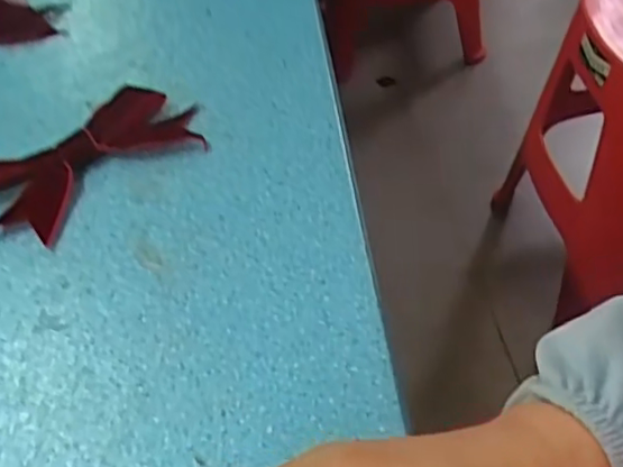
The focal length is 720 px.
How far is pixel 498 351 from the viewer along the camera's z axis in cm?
117.3

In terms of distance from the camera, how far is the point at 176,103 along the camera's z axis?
48.3 centimetres

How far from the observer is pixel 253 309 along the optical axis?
1.241ft

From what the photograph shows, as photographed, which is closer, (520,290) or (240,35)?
(240,35)

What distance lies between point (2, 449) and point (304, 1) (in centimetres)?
37.8

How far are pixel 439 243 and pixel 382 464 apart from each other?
48.42 inches

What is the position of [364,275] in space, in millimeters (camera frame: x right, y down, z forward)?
(28, 23, 384)

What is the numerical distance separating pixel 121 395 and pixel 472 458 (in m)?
0.186

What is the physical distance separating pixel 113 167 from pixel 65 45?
142mm

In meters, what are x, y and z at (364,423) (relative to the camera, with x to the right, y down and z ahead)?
(0.024, 0.088, 0.332)

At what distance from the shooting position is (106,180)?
1.465ft

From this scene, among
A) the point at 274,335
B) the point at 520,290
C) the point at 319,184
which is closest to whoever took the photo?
the point at 274,335

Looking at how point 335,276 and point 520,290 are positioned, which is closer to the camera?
point 335,276

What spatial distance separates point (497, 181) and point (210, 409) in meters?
1.122

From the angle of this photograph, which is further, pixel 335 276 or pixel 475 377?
pixel 475 377

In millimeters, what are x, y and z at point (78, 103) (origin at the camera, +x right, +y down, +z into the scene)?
(-160, -89, 499)

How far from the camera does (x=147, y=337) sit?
37.1cm

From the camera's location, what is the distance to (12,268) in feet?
1.335

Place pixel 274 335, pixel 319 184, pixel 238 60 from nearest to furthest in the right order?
pixel 274 335, pixel 319 184, pixel 238 60

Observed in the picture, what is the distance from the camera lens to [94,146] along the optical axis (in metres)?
0.453

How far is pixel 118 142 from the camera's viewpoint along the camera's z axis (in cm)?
45.7

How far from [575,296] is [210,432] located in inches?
39.78

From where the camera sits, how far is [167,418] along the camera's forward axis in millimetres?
342
